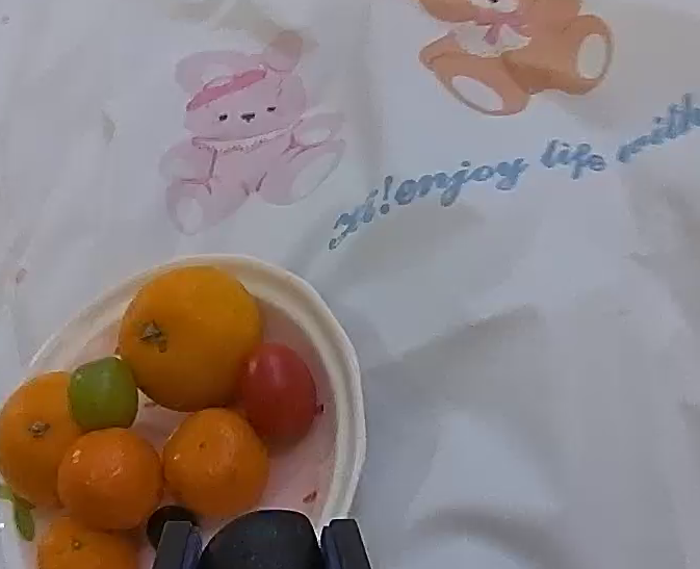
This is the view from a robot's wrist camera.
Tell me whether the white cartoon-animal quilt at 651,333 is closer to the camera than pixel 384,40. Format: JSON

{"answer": true}

